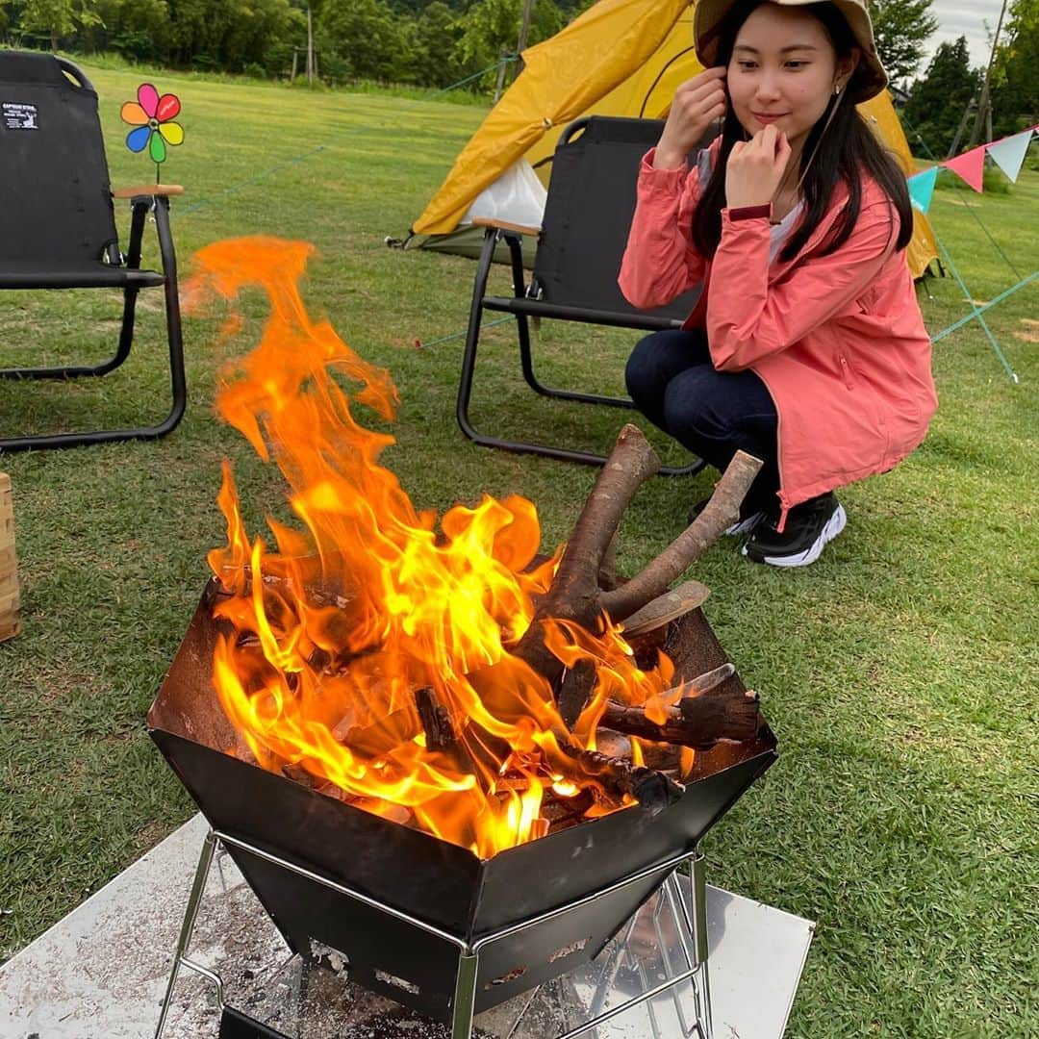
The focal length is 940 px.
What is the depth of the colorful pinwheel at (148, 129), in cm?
350.7
